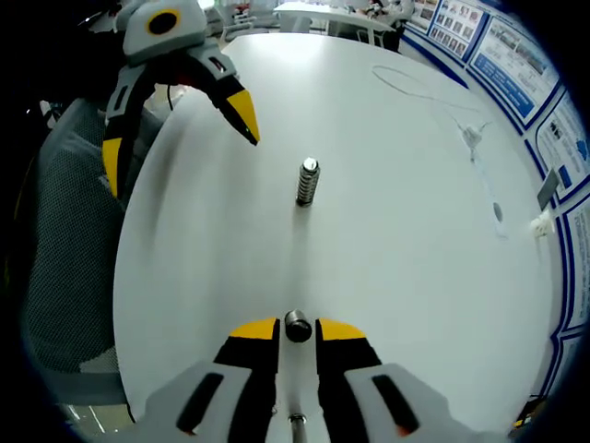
Q: What's the camera depth reading for the point at (233, 121), in cm?
A: It's 14cm away.
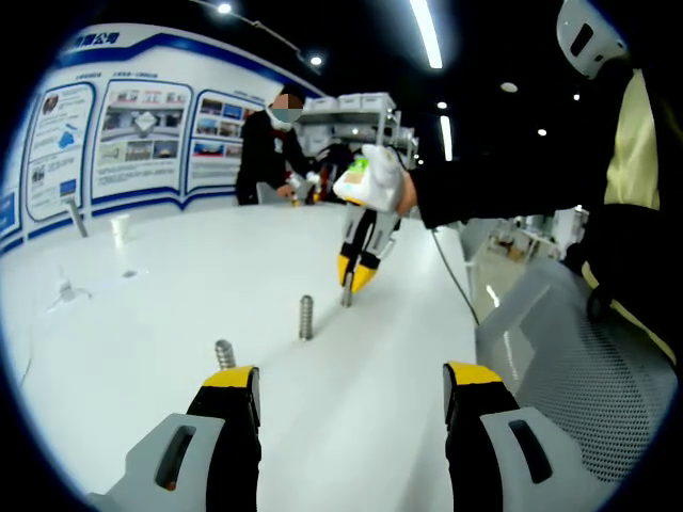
Q: What's the camera depth reading for the point at (503, 290), in cm?
A: It's 244cm away.
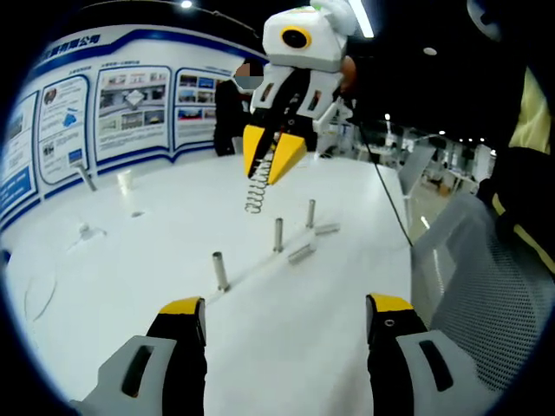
Q: What's the camera depth reading for the point at (268, 337), in cm?
A: It's 16cm away.
